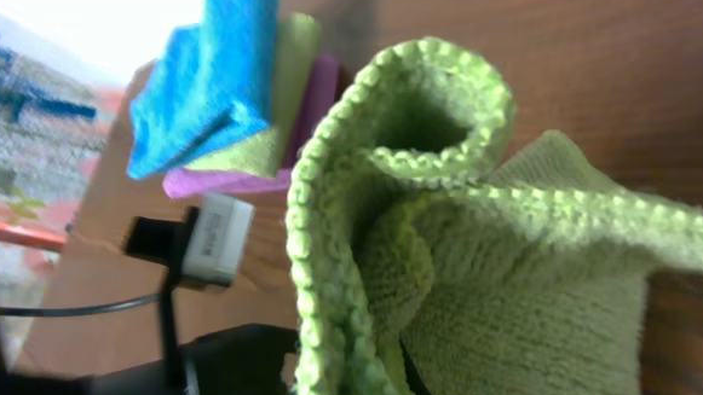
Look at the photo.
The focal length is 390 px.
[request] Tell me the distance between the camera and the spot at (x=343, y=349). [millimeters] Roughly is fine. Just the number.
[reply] 67
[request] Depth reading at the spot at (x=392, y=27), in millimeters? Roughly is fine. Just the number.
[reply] 313
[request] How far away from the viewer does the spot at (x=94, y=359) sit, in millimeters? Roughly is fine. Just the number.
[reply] 460
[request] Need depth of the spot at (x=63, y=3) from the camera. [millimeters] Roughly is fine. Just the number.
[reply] 795
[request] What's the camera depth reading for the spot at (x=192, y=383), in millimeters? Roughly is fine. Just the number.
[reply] 131
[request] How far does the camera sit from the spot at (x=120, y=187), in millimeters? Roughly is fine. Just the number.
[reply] 605
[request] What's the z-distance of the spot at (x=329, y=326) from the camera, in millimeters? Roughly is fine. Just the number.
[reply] 67
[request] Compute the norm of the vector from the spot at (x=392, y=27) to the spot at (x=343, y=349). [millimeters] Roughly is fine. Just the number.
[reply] 297
